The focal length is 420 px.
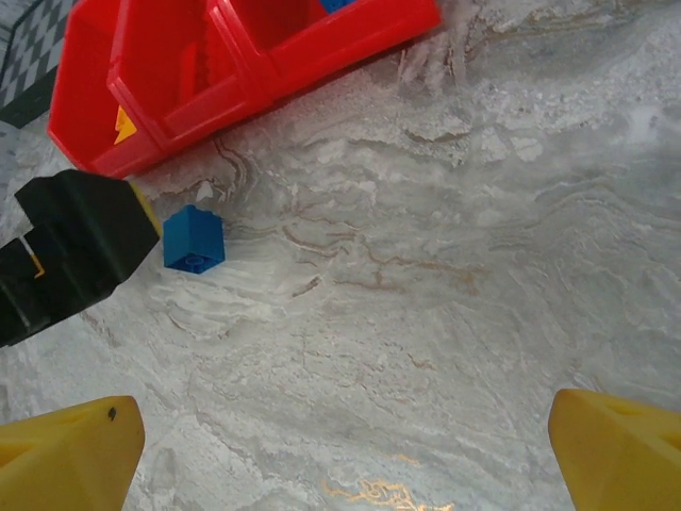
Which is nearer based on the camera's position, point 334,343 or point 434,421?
point 434,421

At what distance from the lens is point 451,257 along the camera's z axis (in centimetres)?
21.4

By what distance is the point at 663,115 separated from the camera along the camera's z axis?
0.569ft

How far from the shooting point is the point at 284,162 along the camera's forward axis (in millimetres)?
303

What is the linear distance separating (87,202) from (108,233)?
17mm

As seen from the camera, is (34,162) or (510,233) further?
(34,162)

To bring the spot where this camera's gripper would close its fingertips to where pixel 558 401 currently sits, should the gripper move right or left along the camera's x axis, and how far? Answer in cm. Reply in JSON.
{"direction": "right", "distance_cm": 4.7}

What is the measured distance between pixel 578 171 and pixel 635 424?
14.5 cm

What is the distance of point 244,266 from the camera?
0.30 metres

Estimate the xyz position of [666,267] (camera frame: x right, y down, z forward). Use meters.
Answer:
(0.128, 0.005, 0.162)

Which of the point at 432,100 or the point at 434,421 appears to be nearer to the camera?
the point at 434,421

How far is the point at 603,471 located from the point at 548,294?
0.389ft

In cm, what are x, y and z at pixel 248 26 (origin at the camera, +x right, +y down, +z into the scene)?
(-5.7, -14.1, 25.2)

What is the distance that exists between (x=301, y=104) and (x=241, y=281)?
137 millimetres

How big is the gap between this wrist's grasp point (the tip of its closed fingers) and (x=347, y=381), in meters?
0.14

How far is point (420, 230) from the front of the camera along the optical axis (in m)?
0.23

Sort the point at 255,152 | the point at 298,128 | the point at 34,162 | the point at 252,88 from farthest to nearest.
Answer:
the point at 34,162 > the point at 255,152 > the point at 298,128 > the point at 252,88

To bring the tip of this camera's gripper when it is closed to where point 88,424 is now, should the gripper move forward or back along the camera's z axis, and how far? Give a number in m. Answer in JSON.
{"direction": "back", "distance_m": 0.017}

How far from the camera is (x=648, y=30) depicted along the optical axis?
0.602 ft

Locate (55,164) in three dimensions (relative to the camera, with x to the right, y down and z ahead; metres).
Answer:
(-0.398, -0.127, 0.572)

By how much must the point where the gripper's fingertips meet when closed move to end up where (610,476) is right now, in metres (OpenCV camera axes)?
(0.048, 0.005, -0.019)

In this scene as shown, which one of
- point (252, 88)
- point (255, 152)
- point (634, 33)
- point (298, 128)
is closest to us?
point (634, 33)

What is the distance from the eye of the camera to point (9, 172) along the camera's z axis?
693 mm

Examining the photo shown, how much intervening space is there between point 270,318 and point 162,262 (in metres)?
0.15

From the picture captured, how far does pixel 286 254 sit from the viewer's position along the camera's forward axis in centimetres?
28.1

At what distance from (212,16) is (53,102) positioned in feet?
0.73

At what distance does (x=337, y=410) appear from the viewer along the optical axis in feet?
0.77
